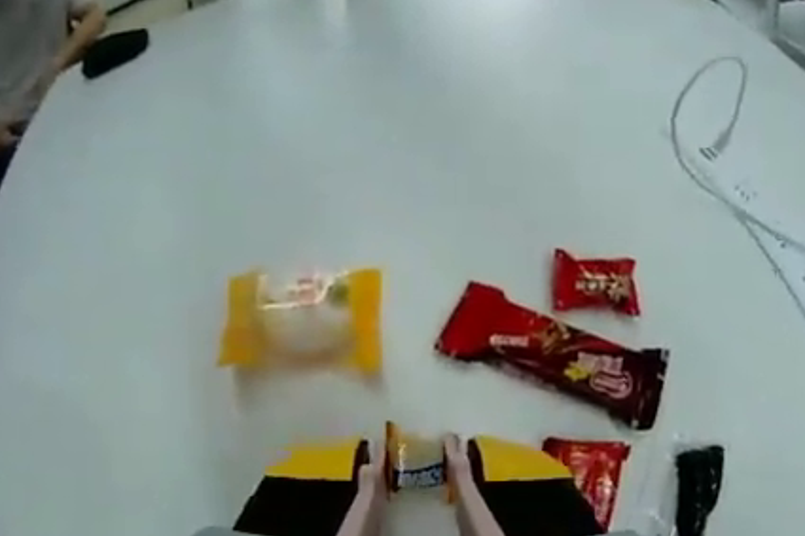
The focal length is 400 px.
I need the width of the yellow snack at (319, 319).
approx. 3.7 cm
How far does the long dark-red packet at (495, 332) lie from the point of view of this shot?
approx. 15.6 cm
